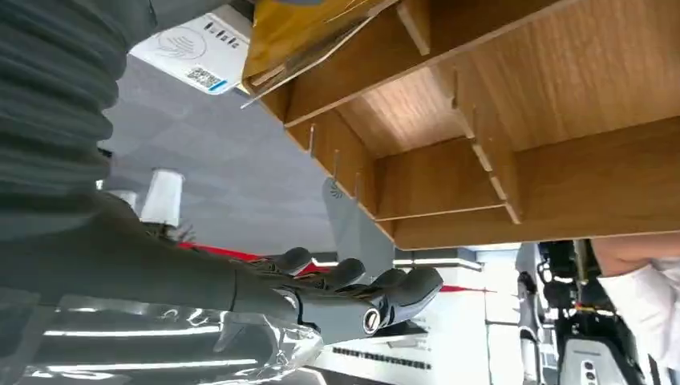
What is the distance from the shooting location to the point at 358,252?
3.890 feet
